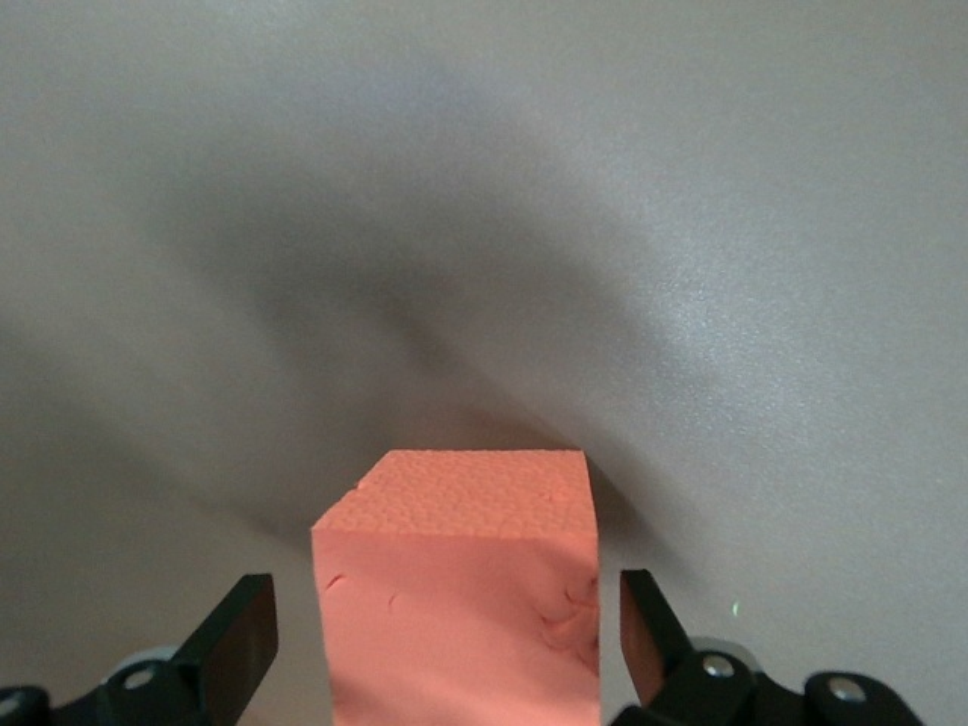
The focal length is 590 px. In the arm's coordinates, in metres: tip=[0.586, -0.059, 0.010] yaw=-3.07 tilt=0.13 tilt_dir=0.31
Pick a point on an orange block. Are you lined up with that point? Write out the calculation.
Orange block: at (456, 598)
Spot straight below the gripper: (449, 578)
Offset right in the picture ≈ 0.011 m
Offset up in the picture ≈ 0.022 m (measured in the arm's xy plane; from this camera angle, the point appears below the landing spot)
Picture right, in the arm's axes = (cos(yaw), sin(yaw)) = (cos(-3.07), sin(-3.07)) = (-0.997, -0.072)
Picture up, in the arm's axes = (-sin(yaw), cos(yaw)) = (0.072, -0.997)
Move = offset right · picture right + offset up · picture up = 0.011 · (-0.997, -0.072) + 0.022 · (0.072, -0.997) = (-0.009, -0.023) m
Target = tip + move = (0.586, -0.059) + (-0.009, -0.023) = (0.577, -0.082) m
Distance to move = √((-0.009)² + (-0.023)²) = 0.025 m
Lined up (within 0.02 m)? 0.025 ≥ 0.02, so no
